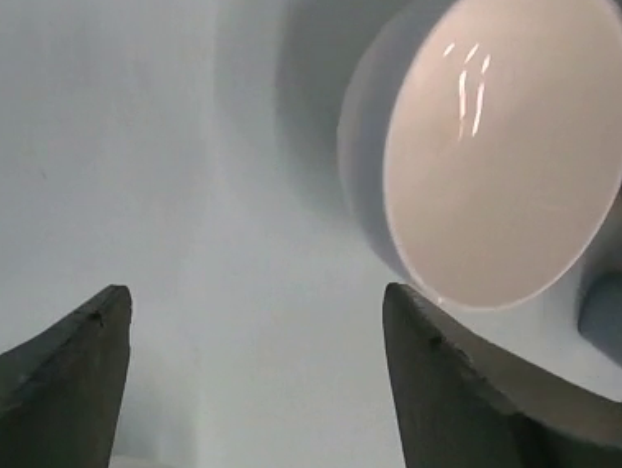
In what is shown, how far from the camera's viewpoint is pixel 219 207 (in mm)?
231

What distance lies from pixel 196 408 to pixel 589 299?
24.0 centimetres

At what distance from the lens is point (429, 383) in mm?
113

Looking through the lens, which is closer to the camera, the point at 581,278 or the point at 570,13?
the point at 570,13

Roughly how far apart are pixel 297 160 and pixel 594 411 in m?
0.176

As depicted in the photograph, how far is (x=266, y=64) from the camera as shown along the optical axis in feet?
0.737

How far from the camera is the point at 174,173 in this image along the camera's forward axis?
218 mm

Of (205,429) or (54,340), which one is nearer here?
(54,340)

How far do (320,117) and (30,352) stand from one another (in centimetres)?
16.5

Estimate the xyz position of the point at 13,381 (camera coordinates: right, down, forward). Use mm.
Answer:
(-42, 21, 87)

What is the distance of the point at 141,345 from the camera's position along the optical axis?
231 mm

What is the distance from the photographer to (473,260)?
0.812ft

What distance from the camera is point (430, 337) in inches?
4.40

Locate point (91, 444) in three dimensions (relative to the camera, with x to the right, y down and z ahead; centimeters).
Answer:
(-3.9, 3.8, 11.2)

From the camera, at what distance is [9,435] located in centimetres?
7.6

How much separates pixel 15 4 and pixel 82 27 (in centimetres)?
2.0

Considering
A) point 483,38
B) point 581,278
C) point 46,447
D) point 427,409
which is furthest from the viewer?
point 581,278

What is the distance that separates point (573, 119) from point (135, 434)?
8.17 inches

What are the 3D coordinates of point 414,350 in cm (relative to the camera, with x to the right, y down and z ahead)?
(1.9, 2.2, 12.2)

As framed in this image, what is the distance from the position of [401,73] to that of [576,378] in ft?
0.972

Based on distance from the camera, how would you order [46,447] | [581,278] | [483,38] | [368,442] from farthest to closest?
1. [581,278]
2. [368,442]
3. [483,38]
4. [46,447]

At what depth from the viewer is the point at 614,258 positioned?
1.249 feet

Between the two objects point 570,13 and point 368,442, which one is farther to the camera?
point 368,442
